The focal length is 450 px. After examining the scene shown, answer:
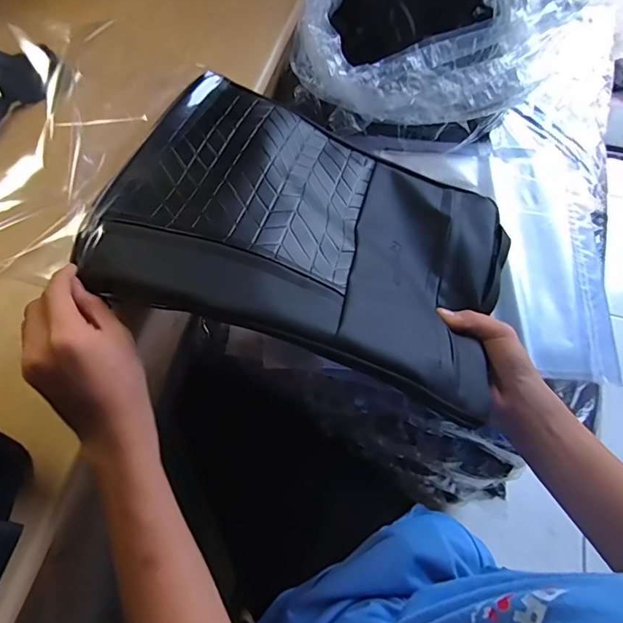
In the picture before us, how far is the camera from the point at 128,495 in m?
0.311

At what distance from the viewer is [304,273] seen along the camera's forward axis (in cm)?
34.7

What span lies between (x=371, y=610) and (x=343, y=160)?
0.422m

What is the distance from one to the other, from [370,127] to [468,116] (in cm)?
12.4

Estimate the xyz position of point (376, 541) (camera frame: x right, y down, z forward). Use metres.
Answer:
(0.063, 0.221, 0.469)

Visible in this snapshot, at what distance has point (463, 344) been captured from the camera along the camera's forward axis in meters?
0.389

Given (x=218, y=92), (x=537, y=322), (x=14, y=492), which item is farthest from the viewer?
(x=537, y=322)

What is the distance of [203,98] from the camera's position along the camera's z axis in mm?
438

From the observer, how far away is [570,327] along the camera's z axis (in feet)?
1.789

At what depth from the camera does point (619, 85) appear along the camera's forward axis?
5.262 feet

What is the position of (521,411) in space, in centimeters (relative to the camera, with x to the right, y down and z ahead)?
(17.5, 8.1, 39.4)

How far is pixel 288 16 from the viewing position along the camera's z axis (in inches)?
20.73

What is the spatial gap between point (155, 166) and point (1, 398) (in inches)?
8.78

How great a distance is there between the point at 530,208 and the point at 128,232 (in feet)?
1.665

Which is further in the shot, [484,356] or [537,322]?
[537,322]

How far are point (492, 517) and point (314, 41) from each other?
2.855 feet

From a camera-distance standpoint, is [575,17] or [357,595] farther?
[575,17]

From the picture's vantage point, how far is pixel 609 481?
1.251ft

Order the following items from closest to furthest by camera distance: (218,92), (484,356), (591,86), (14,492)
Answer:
(14,492)
(484,356)
(218,92)
(591,86)

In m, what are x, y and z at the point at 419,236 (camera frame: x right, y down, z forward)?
(0.107, -0.076, 0.447)

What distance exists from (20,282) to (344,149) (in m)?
0.345

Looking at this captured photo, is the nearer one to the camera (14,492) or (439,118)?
(14,492)

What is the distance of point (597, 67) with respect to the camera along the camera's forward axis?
77.7 centimetres
